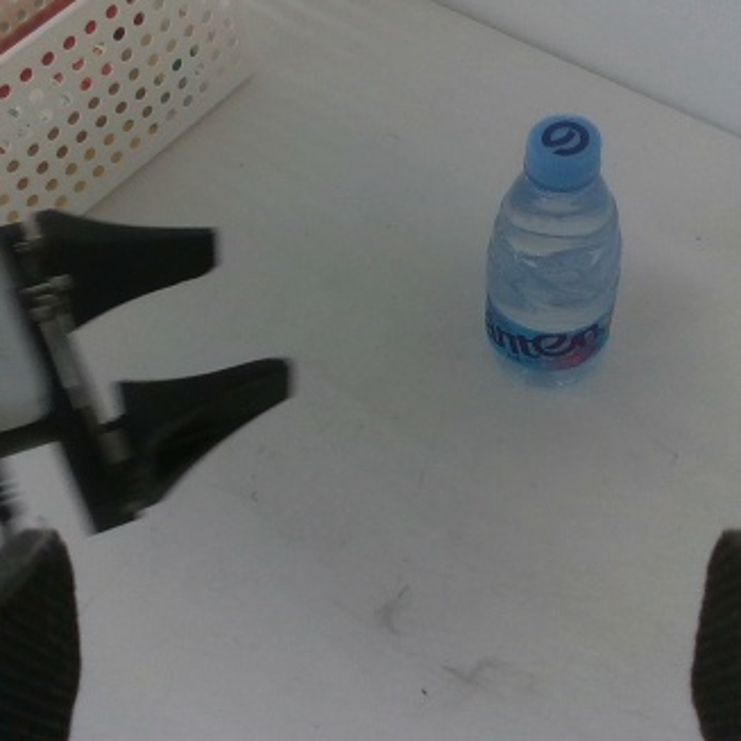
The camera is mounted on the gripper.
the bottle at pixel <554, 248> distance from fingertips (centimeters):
36.6
